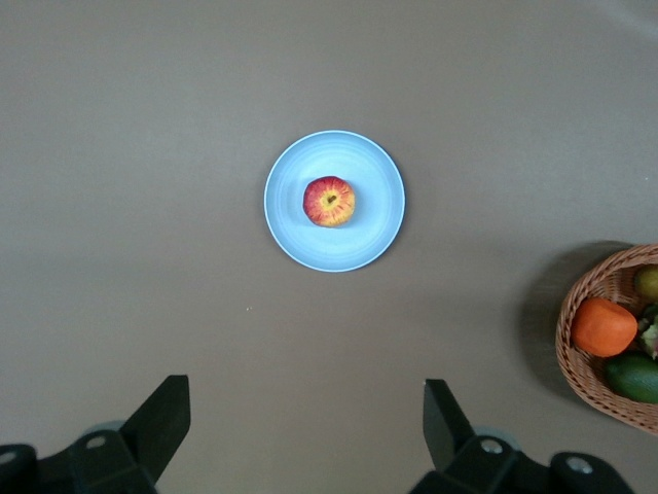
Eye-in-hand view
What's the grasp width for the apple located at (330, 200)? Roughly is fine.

0.07 m

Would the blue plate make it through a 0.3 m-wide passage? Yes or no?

yes

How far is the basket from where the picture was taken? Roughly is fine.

0.55 m

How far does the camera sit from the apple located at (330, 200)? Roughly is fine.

0.52 m

